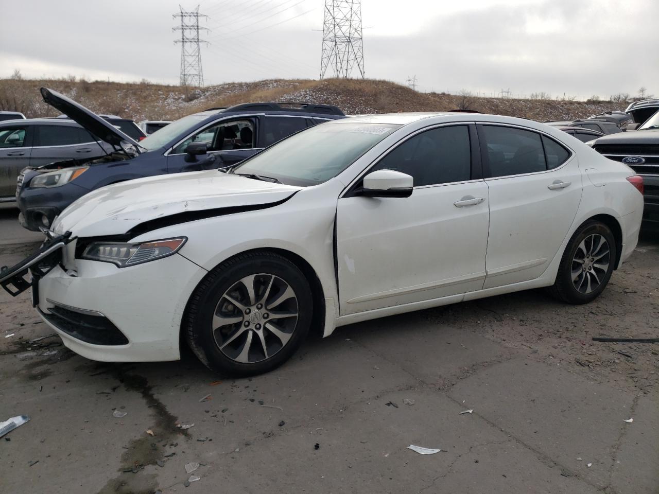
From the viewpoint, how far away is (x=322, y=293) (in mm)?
3594

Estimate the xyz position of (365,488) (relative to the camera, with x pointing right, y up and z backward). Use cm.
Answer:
(16, -110, -248)

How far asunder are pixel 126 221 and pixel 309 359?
4.99ft

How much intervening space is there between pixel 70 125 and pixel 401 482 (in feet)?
29.9

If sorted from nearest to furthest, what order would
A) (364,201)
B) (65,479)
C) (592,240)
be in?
(65,479)
(364,201)
(592,240)

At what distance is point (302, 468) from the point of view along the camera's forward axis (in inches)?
103

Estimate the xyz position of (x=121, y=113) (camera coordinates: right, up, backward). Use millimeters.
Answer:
(-19358, 12449, -50750)

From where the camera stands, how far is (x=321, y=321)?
12.0ft

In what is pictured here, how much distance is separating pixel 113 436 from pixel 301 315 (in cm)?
129

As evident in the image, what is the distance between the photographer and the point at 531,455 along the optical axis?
2744mm

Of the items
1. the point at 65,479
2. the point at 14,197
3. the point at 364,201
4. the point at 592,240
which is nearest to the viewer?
the point at 65,479

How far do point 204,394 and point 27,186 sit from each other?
4.62m

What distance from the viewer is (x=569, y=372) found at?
12.0ft

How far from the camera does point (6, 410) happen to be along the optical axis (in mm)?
3070

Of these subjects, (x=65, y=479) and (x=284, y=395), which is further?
(x=284, y=395)

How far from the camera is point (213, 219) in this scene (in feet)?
10.7

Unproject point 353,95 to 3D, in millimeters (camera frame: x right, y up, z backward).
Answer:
(1862, 11505, -41469)

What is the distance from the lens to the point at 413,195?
152 inches

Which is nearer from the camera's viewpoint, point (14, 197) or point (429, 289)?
point (429, 289)

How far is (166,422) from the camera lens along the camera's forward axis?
2975mm

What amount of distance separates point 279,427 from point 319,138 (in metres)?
2.43

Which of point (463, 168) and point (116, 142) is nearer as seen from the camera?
point (463, 168)

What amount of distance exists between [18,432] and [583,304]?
4.47 metres
